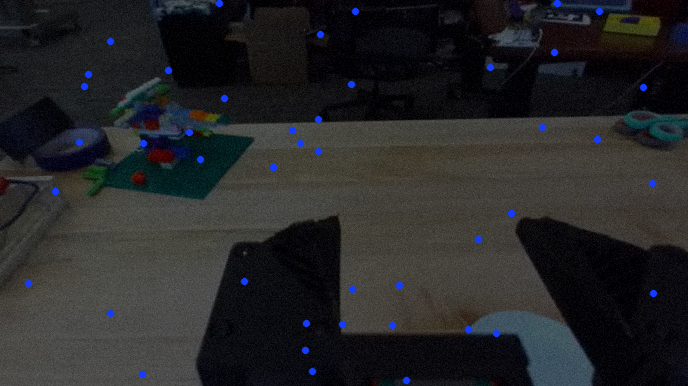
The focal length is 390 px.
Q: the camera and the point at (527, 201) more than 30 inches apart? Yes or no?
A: no
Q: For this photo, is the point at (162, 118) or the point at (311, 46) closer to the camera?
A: the point at (162, 118)
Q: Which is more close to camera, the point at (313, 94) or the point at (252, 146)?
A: the point at (252, 146)
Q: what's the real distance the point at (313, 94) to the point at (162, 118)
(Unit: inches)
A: 104.9 inches
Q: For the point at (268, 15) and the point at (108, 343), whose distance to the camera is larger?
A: the point at (268, 15)
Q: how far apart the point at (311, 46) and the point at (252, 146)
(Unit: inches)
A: 121.9 inches
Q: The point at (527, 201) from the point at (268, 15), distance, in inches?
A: 117.8 inches
